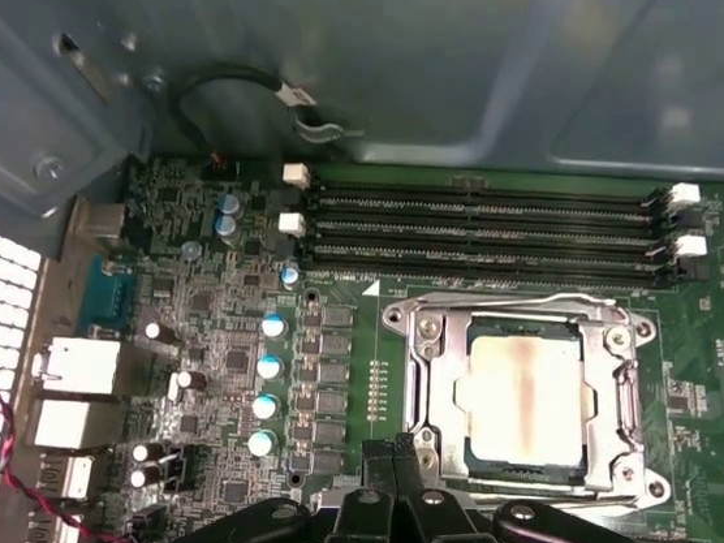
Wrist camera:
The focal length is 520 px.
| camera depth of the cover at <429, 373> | 19 centimetres |
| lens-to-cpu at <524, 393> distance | 18 centimetres |
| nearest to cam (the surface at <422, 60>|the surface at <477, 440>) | The surface at <422, 60> |
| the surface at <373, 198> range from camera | 21 centimetres |
